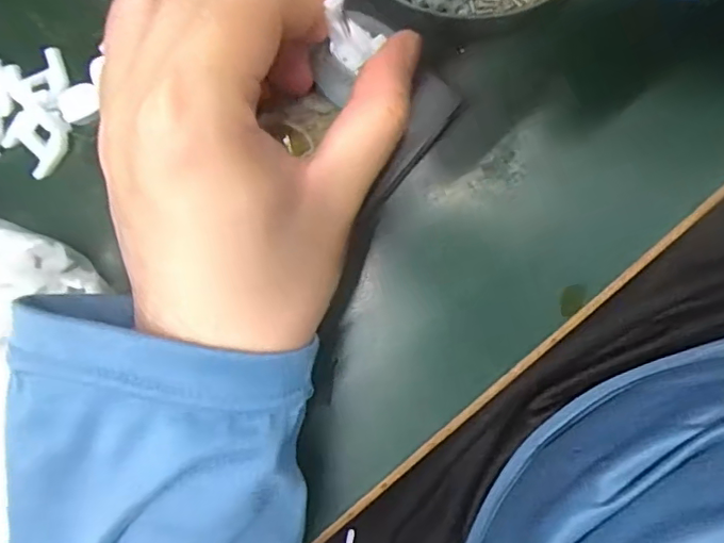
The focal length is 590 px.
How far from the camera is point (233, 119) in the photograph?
0.470 ft

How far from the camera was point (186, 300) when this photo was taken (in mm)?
160

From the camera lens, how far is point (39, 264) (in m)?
0.232

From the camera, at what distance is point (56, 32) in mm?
239

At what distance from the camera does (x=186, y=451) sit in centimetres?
16.5

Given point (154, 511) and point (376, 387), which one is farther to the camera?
point (376, 387)

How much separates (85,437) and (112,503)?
0.021 m

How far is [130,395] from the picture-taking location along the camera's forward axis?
16.9 centimetres

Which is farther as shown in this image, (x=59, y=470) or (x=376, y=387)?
(x=376, y=387)

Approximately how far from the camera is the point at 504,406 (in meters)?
0.409

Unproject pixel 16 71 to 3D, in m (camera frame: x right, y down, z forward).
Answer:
(-0.136, -0.079, 0.235)

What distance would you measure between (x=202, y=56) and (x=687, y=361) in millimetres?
354

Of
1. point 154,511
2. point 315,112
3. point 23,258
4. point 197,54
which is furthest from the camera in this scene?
point 23,258

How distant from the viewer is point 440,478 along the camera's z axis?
41.7cm

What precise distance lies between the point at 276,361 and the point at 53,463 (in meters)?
0.078

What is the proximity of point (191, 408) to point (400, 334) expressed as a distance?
0.610ft

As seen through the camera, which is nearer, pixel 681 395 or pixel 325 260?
pixel 325 260

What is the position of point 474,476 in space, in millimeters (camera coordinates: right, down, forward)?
(79, 144, 414)

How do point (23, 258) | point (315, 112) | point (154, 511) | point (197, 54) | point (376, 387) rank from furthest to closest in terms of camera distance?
point (376, 387)
point (23, 258)
point (315, 112)
point (154, 511)
point (197, 54)

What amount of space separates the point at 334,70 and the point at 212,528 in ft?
0.492

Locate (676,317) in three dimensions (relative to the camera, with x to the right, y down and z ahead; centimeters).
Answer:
(20.8, 3.1, 38.8)

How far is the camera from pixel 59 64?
0.234m

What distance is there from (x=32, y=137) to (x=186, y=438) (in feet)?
0.481
